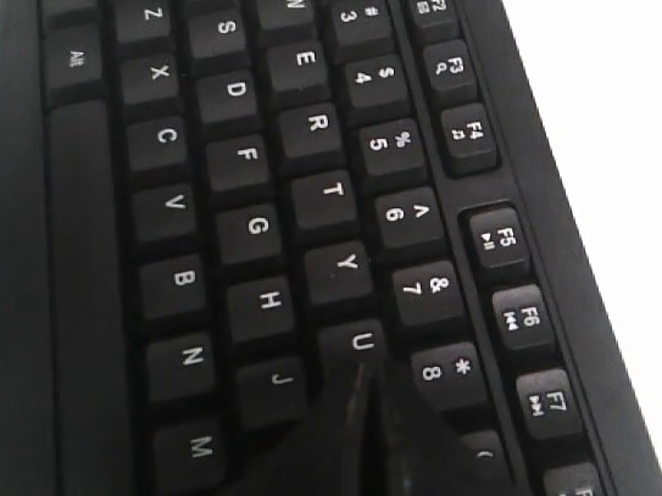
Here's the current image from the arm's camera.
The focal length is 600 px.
**Question:** if the hand moves 20 millimeters straight ahead, does it still fall short of the keyboard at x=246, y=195
Answer yes or no.
**Answer:** yes

**Question:** How far apart sideways are the gripper tips and the keyboard, and in what direction?
**Answer:** left 29 millimeters

**Question:** Looking at the wrist camera feed, what's the up/down separation between the keyboard and the gripper's pointing line?
**Answer:** up 39 millimeters

